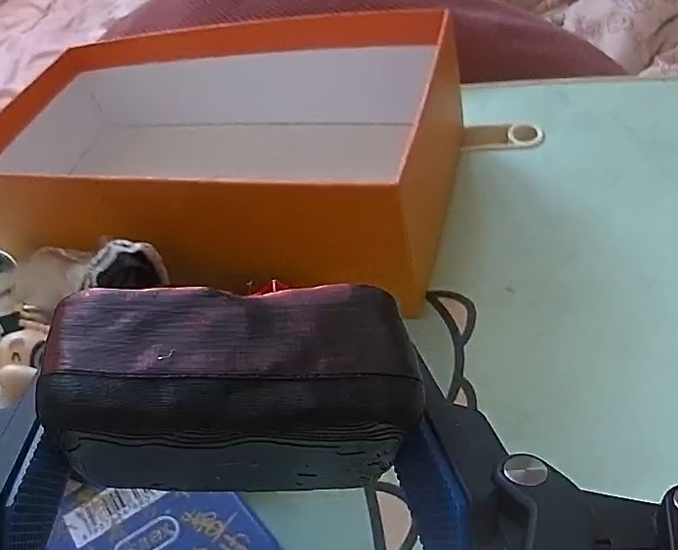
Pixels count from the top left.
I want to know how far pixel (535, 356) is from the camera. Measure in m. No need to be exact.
Maybe 0.21 m.
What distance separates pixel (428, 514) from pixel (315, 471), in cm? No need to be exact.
Roughly 2 cm in a straight line.
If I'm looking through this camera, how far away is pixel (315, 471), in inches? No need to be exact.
Looks like 4 in.
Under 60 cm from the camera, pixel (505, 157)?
Yes.
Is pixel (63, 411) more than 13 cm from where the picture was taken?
No.
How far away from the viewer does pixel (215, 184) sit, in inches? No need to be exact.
About 8 in.
